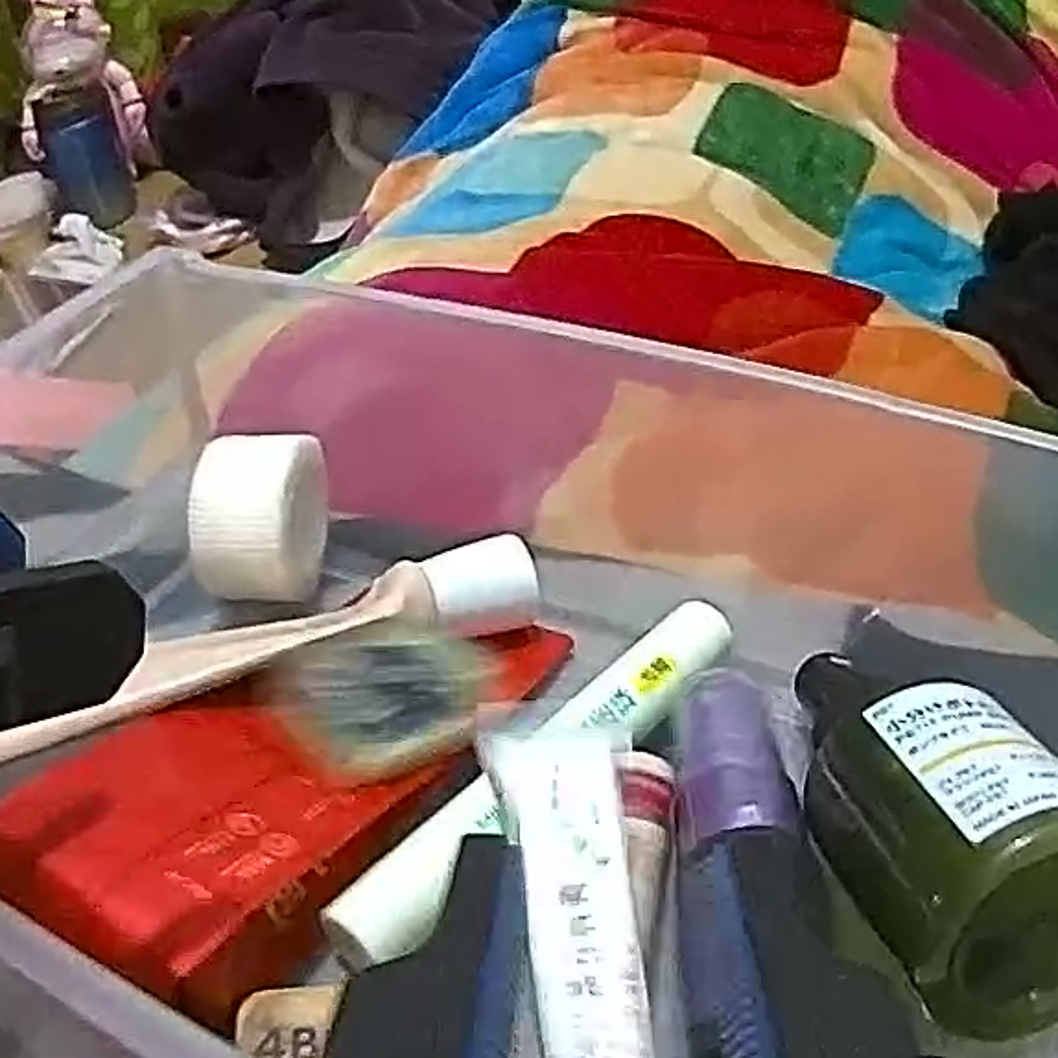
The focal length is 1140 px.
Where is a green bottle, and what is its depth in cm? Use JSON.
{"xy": [968, 846], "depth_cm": 15.1}
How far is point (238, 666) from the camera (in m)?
0.219
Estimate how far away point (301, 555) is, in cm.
25.1
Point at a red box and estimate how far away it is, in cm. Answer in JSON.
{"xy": [185, 830], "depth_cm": 18.5}
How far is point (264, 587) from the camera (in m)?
0.249
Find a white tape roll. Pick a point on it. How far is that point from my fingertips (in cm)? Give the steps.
Where the fingertips would meet: pixel (609, 907), depth ≈ 12.9 cm
White tape roll: pixel (257, 515), depth ≈ 24.3 cm
Forward = object depth − fingertip depth = 24.3 − 12.9 = 11.4 cm
Right of the fingertips ≈ -7.7 cm
Down from the fingertips ≈ -5.4 cm
Distance = √(forward² + right² + down²) = √(11.4² + (-7.7)² + (-5.4)²) = 14.8 cm
